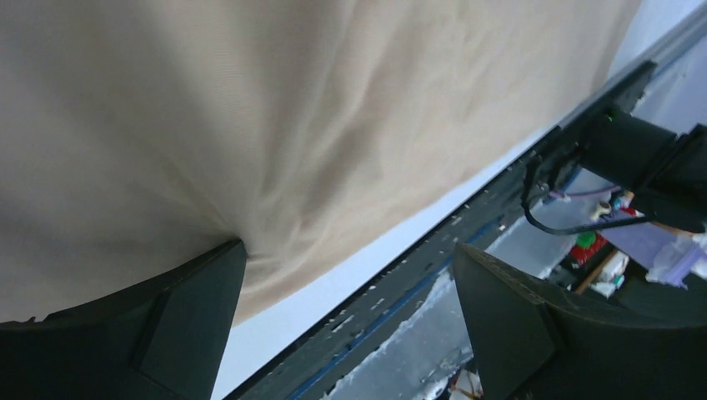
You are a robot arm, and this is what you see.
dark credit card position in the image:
no dark credit card visible
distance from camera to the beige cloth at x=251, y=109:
11.7cm
